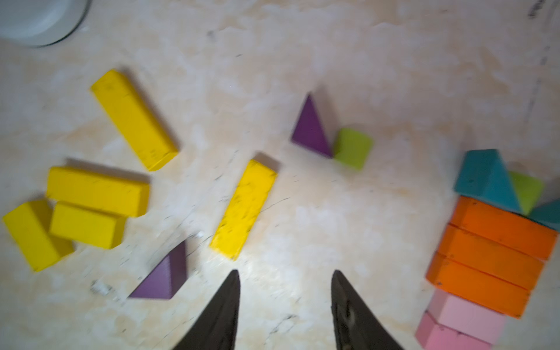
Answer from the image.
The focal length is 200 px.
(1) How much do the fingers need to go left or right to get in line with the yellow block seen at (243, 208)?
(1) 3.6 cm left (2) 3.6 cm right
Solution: 1
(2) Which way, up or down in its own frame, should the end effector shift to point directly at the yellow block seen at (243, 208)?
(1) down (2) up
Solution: 1
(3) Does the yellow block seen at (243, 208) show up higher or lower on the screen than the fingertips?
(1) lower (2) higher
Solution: 2
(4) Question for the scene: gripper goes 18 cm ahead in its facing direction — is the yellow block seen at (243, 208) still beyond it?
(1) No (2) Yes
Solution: 1
